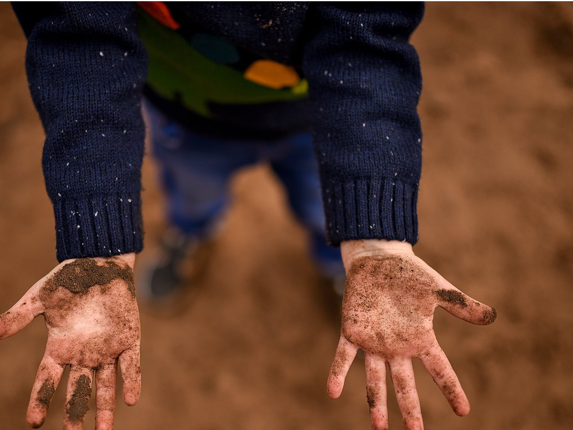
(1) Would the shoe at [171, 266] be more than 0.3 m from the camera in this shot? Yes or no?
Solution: yes
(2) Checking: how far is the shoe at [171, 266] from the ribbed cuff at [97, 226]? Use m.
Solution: 0.39 m
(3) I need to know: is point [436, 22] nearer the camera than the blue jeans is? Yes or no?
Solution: no
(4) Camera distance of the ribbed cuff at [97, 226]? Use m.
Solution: 0.32 m
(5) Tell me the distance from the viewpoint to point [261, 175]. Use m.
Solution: 0.80 m
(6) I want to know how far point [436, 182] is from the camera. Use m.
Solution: 0.77 m
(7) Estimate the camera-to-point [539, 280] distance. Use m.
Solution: 0.70 m
